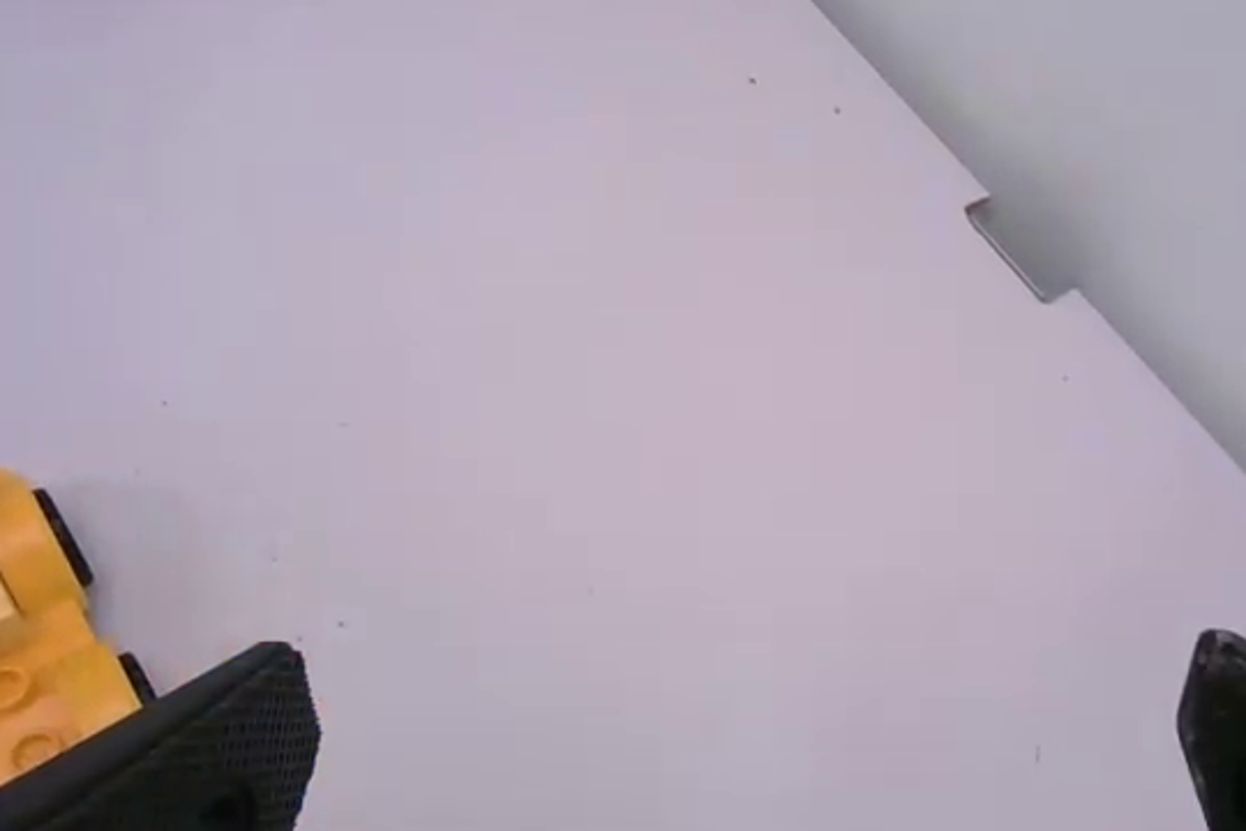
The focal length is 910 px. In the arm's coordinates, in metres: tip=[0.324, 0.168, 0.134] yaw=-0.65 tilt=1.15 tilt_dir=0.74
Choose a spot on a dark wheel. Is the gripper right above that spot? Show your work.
Dark wheel: at (40, 495)
Where the gripper would land: below the picture
Gap right in the picture ≈ -0.122 m
Gap up in the picture ≈ 0.076 m
Picture right, in the arm's axes = (cos(yaw), sin(yaw)) = (cos(-0.65), sin(-0.65)) = (0.796, -0.605)
Picture up, in the arm's axes = (-sin(yaw), cos(yaw)) = (0.605, 0.796)
Move = gap right * picture right + gap up * picture up = -0.122 * (0.796, -0.605) + 0.076 * (0.605, 0.796) = (-0.051, 0.134) m
Target = tip + move = (0.324, 0.168) + (-0.051, 0.134) = (0.273, 0.302) m
Length of the move = sqrt((-0.051)^2 + 0.134^2) = 0.143 m
Lined up (within 0.02 m)? 0.143 >= 0.02, so no
